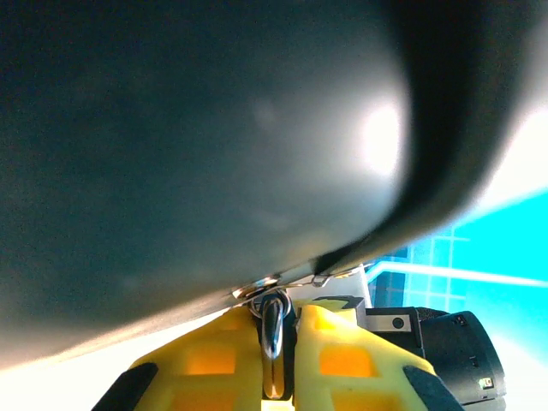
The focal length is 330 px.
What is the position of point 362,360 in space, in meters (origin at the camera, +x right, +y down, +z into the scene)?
(0.017, 0.031, 0.065)

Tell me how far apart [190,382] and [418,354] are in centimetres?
15.2

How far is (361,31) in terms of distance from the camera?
4.4 cm

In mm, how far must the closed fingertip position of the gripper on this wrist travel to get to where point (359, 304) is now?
68

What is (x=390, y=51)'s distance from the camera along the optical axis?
0.05m

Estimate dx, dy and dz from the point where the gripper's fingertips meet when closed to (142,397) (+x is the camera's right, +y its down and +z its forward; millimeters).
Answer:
(-23, -3, -39)

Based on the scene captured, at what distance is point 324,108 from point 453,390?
0.754ft

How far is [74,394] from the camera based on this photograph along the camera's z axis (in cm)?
16.0

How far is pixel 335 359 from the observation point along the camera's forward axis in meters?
0.07

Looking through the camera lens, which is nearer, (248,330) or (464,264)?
(248,330)

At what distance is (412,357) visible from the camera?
6.5 cm

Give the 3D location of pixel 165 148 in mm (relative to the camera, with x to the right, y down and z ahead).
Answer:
(-15, -8, 45)

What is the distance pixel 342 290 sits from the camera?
0.20 metres

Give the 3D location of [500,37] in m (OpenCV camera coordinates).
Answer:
(0.030, -0.022, 0.043)

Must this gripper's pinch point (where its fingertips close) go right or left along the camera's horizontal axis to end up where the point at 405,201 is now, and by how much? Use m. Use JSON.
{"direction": "right", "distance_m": 0.024}

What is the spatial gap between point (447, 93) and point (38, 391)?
0.18 m

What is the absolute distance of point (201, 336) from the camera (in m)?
0.07

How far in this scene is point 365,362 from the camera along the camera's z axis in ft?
0.21

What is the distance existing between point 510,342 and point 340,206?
0.72 meters

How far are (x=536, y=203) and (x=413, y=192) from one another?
27.77 inches

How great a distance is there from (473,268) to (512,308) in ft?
0.31

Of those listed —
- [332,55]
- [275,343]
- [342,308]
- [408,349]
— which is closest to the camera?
[332,55]

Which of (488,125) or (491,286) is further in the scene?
(491,286)

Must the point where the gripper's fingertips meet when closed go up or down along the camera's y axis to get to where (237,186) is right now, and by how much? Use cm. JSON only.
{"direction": "up", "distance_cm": 3.7}

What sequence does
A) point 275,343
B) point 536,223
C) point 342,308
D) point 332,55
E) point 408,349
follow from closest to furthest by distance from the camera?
1. point 332,55
2. point 275,343
3. point 342,308
4. point 408,349
5. point 536,223

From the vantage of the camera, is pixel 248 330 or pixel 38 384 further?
pixel 38 384

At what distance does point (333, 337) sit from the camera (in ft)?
0.24
